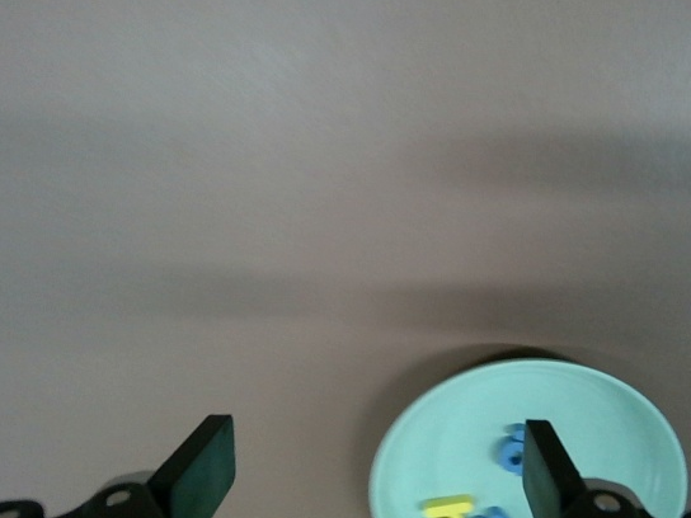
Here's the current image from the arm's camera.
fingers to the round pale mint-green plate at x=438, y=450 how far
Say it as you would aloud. seven inches
